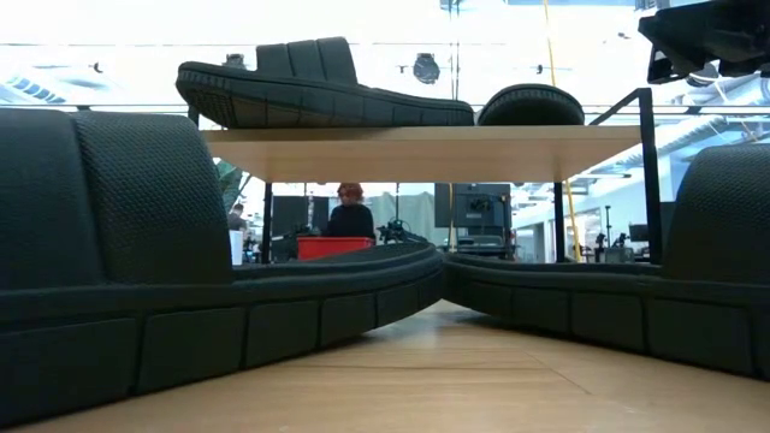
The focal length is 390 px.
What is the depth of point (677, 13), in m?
0.307
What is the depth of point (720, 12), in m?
0.303
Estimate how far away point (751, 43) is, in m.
0.299
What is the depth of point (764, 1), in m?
0.291
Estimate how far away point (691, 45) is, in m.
0.338
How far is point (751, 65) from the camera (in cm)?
32.9
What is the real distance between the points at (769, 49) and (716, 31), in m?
0.037
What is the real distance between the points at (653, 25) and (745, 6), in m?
0.058
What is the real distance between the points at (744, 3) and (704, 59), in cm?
5.2
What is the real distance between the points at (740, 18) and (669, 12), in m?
0.054
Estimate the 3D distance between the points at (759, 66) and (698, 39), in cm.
7.2
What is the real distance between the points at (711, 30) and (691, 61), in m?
0.041
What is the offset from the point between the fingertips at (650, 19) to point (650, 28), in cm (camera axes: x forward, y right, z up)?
0.8, 0.5, -0.3
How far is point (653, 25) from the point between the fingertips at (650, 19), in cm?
1.1
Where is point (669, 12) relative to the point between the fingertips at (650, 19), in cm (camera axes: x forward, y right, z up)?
-1.2, 0.7, 0.0
